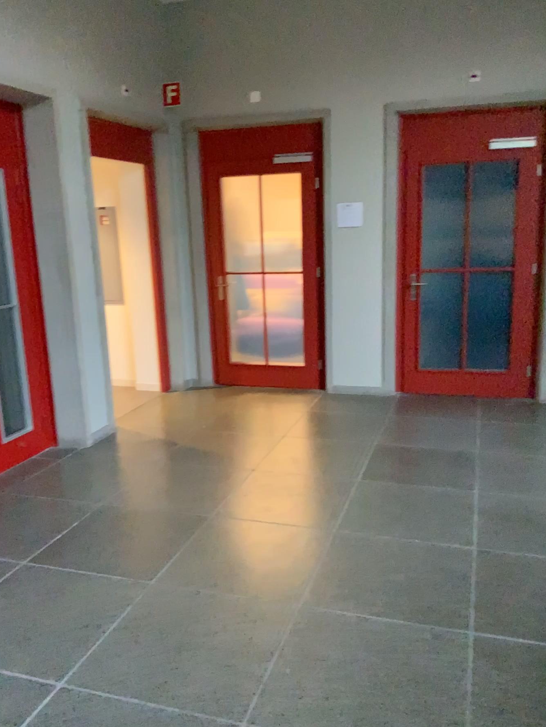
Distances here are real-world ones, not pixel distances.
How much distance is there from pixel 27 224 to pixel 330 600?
10.3ft

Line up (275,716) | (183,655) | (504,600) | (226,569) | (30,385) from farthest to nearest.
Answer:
(30,385) > (226,569) > (504,600) > (183,655) > (275,716)

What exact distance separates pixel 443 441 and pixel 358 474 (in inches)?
34.3

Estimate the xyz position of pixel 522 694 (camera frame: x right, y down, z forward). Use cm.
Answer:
(83, 110, 215)

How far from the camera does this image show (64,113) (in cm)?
429

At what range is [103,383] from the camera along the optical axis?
488 cm

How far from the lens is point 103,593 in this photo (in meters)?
2.82

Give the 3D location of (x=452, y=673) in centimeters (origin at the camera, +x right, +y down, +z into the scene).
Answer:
(63, 108, 226)

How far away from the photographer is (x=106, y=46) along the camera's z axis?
15.6ft

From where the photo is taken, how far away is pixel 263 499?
3.71 m

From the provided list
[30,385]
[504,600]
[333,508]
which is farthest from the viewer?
[30,385]

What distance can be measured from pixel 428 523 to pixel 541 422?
1973 mm

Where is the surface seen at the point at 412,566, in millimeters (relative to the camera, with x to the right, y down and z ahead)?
(639, 928, 2961)

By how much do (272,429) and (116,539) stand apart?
1.84m

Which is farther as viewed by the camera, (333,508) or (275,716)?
(333,508)

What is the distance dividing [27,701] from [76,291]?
290cm

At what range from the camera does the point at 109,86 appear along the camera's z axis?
4.87 metres

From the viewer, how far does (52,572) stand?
301 centimetres

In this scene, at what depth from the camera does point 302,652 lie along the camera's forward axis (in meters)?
2.40

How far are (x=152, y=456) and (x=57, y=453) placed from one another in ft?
2.34

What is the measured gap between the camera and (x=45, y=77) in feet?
13.5

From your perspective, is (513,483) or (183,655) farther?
(513,483)

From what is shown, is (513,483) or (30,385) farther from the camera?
(30,385)
